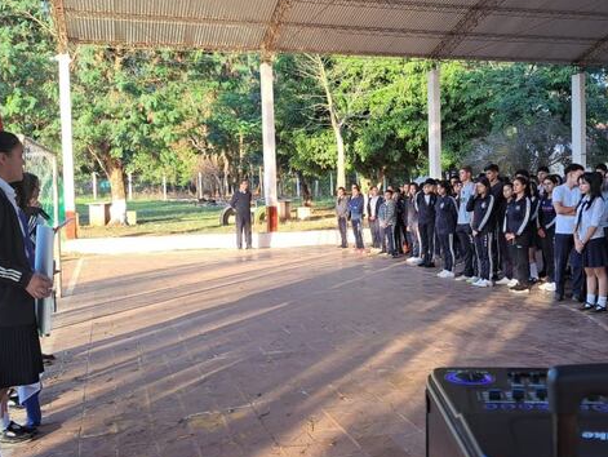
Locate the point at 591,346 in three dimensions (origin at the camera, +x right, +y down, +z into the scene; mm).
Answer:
(2739, 1124, 6431)

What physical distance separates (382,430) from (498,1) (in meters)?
14.4

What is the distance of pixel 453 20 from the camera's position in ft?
56.5

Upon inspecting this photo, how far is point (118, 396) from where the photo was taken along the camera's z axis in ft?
17.5

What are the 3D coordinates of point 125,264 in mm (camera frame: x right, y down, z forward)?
(-3947, 788, 15628)

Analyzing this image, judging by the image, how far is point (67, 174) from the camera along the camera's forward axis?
60.3 ft

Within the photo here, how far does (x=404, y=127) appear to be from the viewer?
27.9m

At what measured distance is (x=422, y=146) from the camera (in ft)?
94.9

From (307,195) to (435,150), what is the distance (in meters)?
17.1

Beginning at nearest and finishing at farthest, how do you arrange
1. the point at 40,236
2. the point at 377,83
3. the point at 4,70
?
the point at 40,236 → the point at 4,70 → the point at 377,83

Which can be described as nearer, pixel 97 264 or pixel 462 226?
pixel 462 226

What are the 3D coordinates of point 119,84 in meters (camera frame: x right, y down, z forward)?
(-6.49, -5.08, 24.80)

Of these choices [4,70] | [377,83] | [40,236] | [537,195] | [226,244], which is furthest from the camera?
[377,83]

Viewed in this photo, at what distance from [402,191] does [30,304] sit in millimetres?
12920

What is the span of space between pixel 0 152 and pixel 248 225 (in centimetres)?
1487

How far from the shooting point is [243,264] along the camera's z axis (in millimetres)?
14911

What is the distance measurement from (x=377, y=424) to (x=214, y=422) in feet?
3.55

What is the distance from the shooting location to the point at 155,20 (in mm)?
16683

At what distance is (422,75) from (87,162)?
14.6 metres

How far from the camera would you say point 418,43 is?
722 inches

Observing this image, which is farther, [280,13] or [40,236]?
[280,13]

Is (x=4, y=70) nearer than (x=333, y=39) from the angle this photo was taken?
No

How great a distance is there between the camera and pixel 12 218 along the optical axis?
11.8 ft
